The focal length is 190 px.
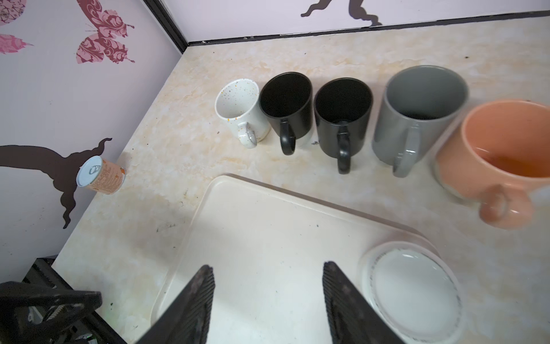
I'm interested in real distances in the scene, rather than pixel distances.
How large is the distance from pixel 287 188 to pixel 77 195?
0.598m

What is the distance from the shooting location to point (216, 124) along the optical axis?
477mm

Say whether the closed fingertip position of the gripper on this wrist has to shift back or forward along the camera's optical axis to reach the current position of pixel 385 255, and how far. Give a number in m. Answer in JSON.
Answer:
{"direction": "forward", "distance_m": 0.101}

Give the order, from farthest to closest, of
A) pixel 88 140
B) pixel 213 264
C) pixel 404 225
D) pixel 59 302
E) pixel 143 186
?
pixel 88 140 → pixel 143 186 → pixel 213 264 → pixel 404 225 → pixel 59 302

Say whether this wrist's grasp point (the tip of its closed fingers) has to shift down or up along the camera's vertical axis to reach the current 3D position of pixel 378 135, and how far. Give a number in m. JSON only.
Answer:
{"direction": "up", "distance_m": 0.089}

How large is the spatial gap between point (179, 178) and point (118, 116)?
34.0 centimetres

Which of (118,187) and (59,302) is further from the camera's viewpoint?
(118,187)

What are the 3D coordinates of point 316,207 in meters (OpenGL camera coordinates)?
(0.081, -0.067, -0.314)

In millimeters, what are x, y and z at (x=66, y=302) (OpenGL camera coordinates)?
(-200, -130, -192)

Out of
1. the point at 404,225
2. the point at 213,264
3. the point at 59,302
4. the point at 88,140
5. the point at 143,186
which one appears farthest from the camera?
the point at 88,140

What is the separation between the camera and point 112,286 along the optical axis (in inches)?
15.01

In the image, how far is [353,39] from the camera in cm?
44.7

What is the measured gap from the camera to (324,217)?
306 millimetres

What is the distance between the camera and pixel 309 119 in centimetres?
32.2

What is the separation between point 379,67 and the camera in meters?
0.393

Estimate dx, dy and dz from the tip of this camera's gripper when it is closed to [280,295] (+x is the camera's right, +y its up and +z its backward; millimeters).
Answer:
(21, -131, -188)

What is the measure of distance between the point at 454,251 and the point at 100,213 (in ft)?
2.270

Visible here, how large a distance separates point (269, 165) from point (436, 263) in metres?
0.267

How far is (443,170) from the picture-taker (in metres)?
0.248

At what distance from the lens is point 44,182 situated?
1.565 ft

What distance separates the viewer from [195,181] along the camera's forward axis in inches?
16.72

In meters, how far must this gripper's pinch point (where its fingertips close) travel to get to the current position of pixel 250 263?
0.244

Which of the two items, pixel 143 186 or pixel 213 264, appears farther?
pixel 143 186

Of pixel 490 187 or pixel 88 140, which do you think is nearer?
pixel 490 187

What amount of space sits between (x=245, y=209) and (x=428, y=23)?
53.1cm

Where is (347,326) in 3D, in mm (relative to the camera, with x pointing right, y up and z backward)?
(30, -56, -71)

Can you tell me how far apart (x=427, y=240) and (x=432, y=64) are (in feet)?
1.004
